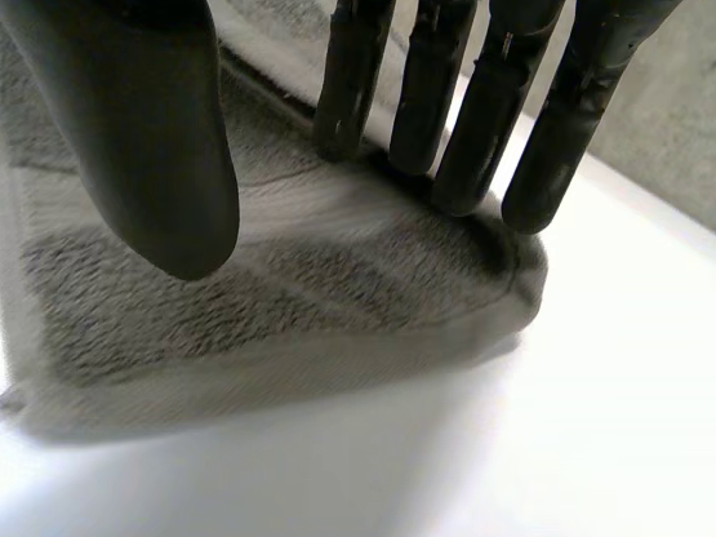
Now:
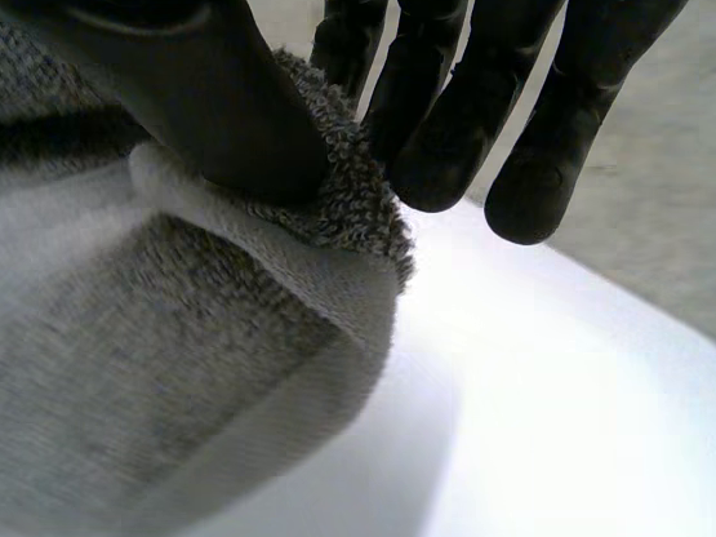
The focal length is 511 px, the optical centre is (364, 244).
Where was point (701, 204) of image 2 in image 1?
out of view
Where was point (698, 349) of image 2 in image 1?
out of view
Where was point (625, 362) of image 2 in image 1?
out of view
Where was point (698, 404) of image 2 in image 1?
out of view
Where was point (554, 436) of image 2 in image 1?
out of view
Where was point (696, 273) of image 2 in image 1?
out of view
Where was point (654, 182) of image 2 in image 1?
out of view
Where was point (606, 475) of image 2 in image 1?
out of view
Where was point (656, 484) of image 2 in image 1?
out of view
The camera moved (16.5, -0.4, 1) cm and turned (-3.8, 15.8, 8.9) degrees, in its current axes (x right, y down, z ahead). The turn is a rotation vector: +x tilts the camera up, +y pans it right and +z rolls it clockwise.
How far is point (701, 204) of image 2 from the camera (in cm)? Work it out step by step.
In image 1: out of view, so can't triangulate
Depth by eye ≈ 55.3 cm
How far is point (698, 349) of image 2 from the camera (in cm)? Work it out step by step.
In image 1: out of view, so can't triangulate
Depth by eye ≈ 53.6 cm
